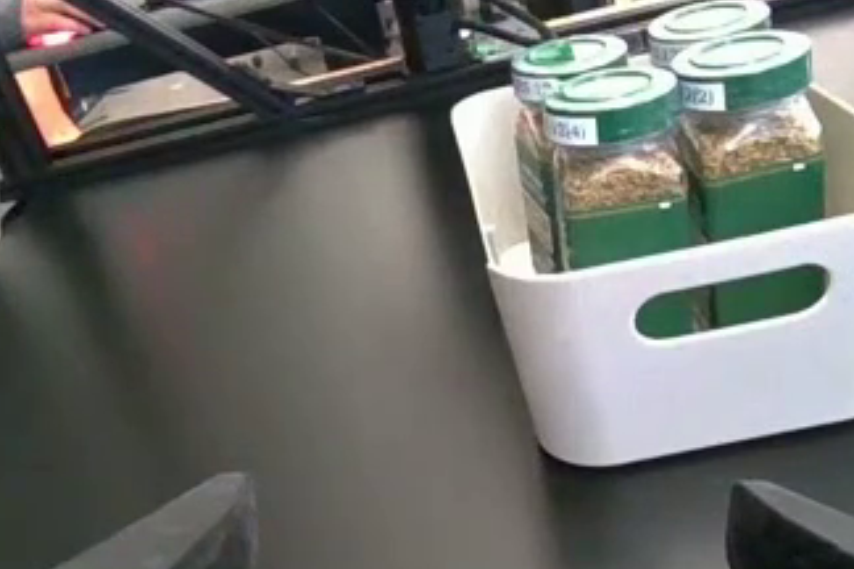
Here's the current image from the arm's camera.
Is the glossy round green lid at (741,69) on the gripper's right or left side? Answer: right
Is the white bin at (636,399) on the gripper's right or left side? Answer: right
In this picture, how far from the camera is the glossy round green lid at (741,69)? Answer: 27.3cm
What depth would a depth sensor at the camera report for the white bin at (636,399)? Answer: 28.2cm
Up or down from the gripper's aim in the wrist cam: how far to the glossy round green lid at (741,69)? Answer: up by 4.8cm
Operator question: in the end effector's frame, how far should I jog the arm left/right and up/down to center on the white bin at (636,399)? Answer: right by 6.3cm and down by 5.4cm
